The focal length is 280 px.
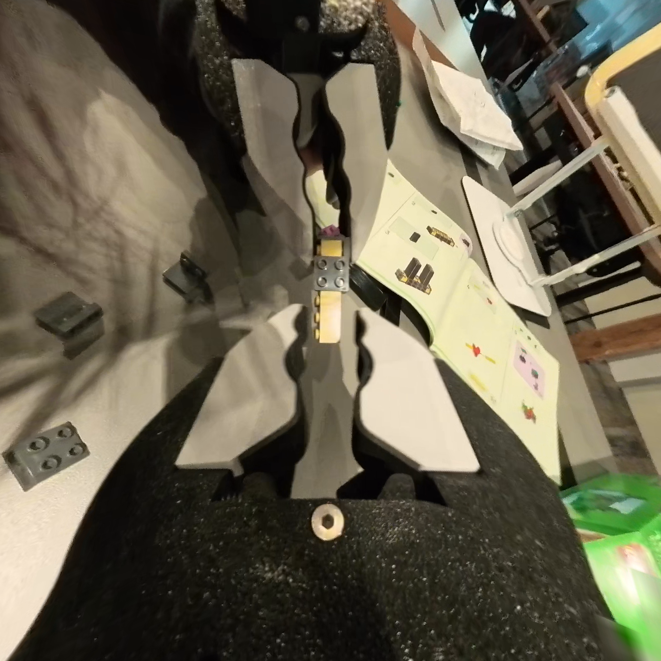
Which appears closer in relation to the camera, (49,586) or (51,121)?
(49,586)

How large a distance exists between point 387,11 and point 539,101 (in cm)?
567.3

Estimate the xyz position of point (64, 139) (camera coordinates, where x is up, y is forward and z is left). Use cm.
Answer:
(10.0, 14.6, 14.0)

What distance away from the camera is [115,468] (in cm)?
6.1

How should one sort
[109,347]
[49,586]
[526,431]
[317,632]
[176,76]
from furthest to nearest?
[526,431] > [176,76] > [109,347] > [49,586] > [317,632]

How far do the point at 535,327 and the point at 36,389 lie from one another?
50.5 centimetres

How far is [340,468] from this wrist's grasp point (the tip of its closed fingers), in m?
0.10

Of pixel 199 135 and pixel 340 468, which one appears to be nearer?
pixel 340 468

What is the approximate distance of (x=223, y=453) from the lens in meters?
0.06

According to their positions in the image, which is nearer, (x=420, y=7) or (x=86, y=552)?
(x=86, y=552)

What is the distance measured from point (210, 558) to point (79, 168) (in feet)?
0.63

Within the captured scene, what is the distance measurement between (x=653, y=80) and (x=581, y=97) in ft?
16.87

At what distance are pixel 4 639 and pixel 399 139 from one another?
1.604ft

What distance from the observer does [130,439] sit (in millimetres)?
119

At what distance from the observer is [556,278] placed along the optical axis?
0.40 m

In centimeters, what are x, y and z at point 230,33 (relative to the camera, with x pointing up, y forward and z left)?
(13.0, 12.1, 4.4)

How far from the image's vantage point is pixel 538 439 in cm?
29.4

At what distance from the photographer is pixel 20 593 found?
3.58 inches

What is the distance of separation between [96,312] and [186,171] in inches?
4.38

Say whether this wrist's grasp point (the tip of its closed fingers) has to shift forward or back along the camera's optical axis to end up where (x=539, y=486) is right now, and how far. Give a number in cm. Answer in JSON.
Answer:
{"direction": "back", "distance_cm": 8.4}

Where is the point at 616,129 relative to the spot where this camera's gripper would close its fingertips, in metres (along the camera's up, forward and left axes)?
(0.227, 0.182, -0.335)

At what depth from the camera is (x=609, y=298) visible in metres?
2.95

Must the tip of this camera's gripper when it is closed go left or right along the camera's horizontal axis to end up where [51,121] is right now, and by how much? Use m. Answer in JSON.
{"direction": "left", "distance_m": 0.146}

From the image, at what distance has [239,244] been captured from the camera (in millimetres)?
182

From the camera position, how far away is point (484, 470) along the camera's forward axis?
62 millimetres

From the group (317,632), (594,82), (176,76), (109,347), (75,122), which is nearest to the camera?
(317,632)

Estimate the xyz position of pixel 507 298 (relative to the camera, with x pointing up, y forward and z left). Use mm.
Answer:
(43, 374, -239)
